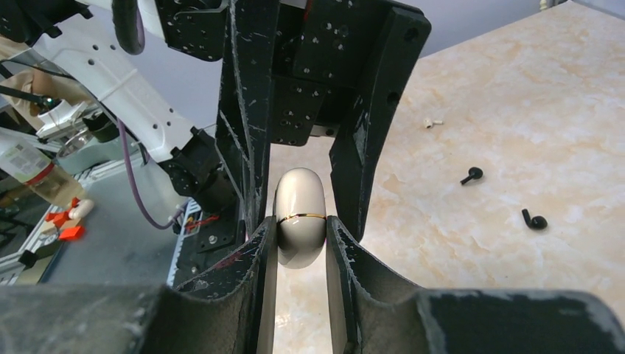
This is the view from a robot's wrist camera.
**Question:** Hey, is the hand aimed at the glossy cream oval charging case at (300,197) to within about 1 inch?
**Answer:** Yes

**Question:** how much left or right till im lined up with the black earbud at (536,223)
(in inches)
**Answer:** Right: 10.0 inches

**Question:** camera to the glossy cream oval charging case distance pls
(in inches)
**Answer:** 5.5 inches

